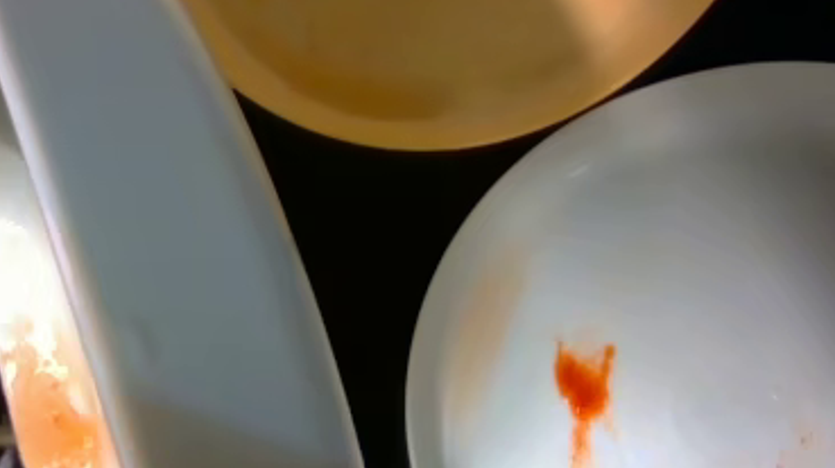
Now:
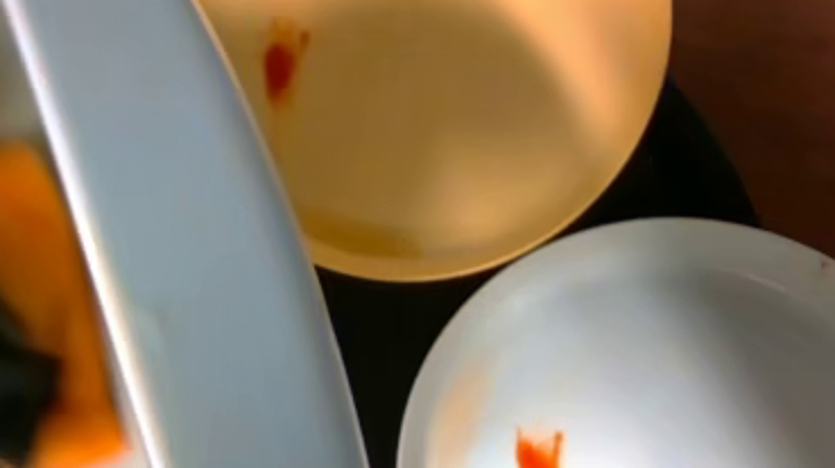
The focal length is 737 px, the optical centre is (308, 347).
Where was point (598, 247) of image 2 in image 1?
[676, 105]
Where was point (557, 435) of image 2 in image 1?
[608, 349]
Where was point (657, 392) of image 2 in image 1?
[738, 295]
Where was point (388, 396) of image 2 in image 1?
[396, 300]
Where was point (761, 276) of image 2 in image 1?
out of view
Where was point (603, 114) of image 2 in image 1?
out of view
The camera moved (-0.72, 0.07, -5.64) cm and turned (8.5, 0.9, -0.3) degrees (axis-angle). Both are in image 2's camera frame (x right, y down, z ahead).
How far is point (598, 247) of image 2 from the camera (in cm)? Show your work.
Match in image 1: (676, 105)
Lens distortion: small
Without the rotation = (676, 105) rotated by (-8.5, -0.9, 0.3) degrees = (650, 224)
Disparity in x = 650 − 598 = 52 px
Pixels from centre = 650 − 308 = 342 px
Depth = (focal length × move right − pixels from centre × move ahead) ÷ disparity = (737 × (-0.72) − 342 × (-5.64)) ÷ 52 = (-530.64 − (-1928.88)) ÷ 52 = 1398.24 ÷ 52 = 26.9 cm
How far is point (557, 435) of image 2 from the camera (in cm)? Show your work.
Match in image 1: (608, 349)
Lens distortion: small
Without the rotation = (608, 349) rotated by (-8.5, -0.9, 0.3) degrees = (598, 460)
Disparity in x = 598 − 557 = 41 px
Pixels from centre = 598 − 308 = 290 px
Depth = (focal length × move right − pixels from centre × move ahead) ÷ disparity = (737 × (-0.72) − 290 × (-5.64)) ÷ 41 = (-530.64 − (-1635.6)) ÷ 41 = 1104.96 ÷ 41 = 27.0 cm
